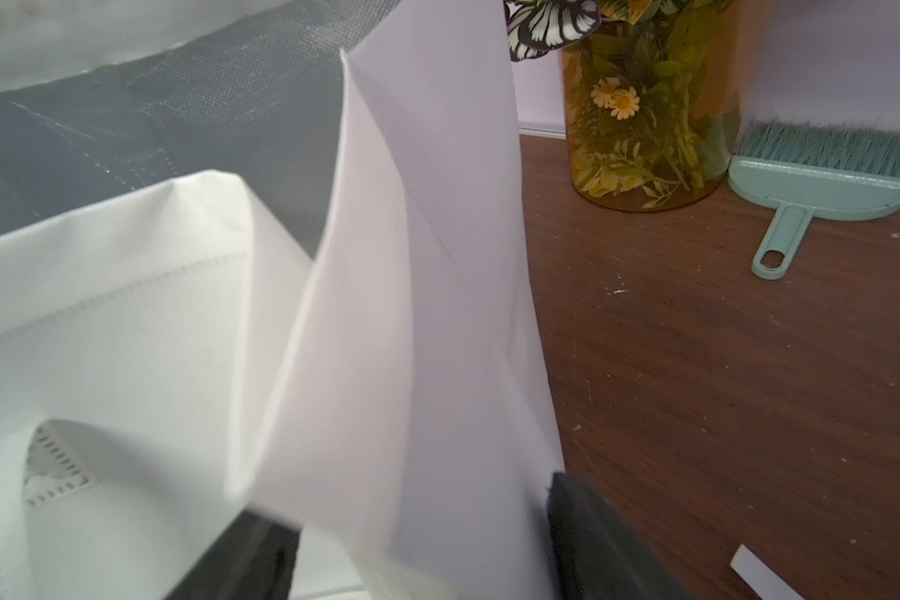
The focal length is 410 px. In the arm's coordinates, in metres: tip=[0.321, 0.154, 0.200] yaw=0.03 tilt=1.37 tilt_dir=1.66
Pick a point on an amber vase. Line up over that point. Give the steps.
Amber vase: at (656, 76)
Spot straight below the gripper: (411, 503)
Offset right in the picture: about 0.180 m
Offset up in the picture: about 0.289 m
Picture right, in the arm's axes = (cos(yaw), sin(yaw)) = (cos(0.03), sin(0.03)) = (1.000, 0.030)
Picture up, in the arm's axes = (-sin(yaw), cos(yaw)) = (-0.030, 1.000)
Move = offset right * picture right + offset up * picture up = 0.180 * (1.000, 0.030) + 0.289 * (-0.030, 1.000) = (0.171, 0.294) m
Goal = tip + move = (0.321, 0.154) + (0.171, 0.294) = (0.492, 0.448) m
Length of the move = sqrt(0.171^2 + 0.294^2) = 0.340 m
Lined up already (within 0.02 m)? 0.340 >= 0.02, so no
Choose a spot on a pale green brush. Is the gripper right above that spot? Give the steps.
Pale green brush: at (840, 173)
Spot straight below the gripper: (411, 503)
Offset right in the picture: about 0.315 m
Offset up in the picture: about 0.267 m
Picture right, in the arm's axes = (cos(yaw), sin(yaw)) = (cos(0.03), sin(0.03)) = (1.000, 0.030)
Picture up, in the arm's axes = (-sin(yaw), cos(yaw)) = (-0.030, 1.000)
Move = offset right * picture right + offset up * picture up = 0.315 * (1.000, 0.030) + 0.267 * (-0.030, 1.000) = (0.307, 0.276) m
Goal = tip + move = (0.321, 0.154) + (0.307, 0.276) = (0.628, 0.430) m
Length of the move = sqrt(0.307^2 + 0.276^2) = 0.413 m
Lined up (within 0.02 m)? 0.413 >= 0.02, so no
